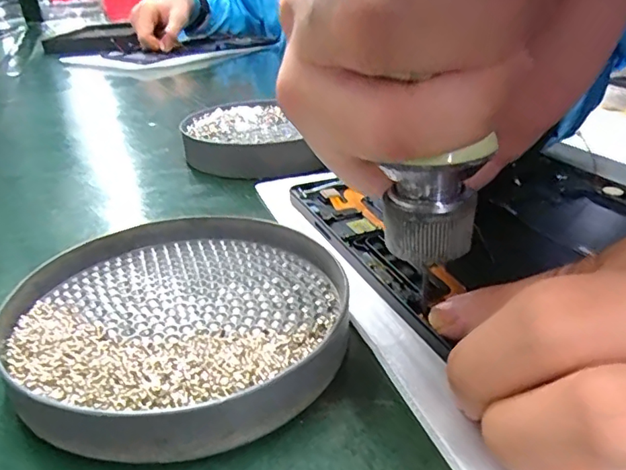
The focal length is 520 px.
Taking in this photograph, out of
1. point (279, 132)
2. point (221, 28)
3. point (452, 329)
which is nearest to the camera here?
point (452, 329)

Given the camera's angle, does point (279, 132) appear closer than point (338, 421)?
No

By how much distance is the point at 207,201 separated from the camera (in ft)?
0.984

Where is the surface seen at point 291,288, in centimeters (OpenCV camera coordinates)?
(-0.8, 2.0, 19.5)

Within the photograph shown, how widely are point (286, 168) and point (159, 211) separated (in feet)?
0.266

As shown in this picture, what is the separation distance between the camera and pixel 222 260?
21.4 centimetres

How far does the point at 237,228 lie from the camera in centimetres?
22.8

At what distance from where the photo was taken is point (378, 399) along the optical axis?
6.03 inches

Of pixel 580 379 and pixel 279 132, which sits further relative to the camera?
pixel 279 132

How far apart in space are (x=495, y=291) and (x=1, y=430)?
0.504 feet

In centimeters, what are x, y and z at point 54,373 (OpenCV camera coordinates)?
(-7.6, 4.1, 14.8)

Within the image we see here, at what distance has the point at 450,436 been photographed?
5.62 inches

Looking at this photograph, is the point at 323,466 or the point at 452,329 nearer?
the point at 323,466

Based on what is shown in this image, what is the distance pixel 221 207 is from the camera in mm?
295

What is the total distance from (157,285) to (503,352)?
0.133m

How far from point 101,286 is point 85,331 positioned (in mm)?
30

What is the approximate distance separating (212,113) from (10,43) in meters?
1.338

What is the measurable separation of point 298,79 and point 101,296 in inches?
4.32

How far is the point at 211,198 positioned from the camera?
302 millimetres

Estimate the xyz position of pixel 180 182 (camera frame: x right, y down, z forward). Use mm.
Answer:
(-83, -33, 323)

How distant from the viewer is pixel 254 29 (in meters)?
0.985

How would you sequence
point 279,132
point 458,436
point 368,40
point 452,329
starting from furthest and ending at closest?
point 279,132 → point 452,329 → point 458,436 → point 368,40

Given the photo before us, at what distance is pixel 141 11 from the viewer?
0.795 m
